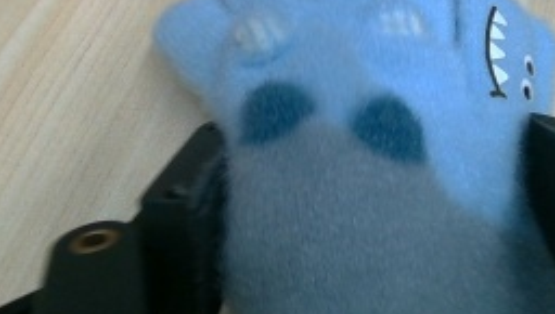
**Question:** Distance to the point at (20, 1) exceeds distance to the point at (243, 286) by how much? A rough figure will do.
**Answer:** The point at (20, 1) sits 60 millimeters further back.

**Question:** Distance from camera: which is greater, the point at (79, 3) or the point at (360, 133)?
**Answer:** The point at (79, 3), I'd say.

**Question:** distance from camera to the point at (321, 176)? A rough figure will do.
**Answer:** Estimated at 72 millimeters.

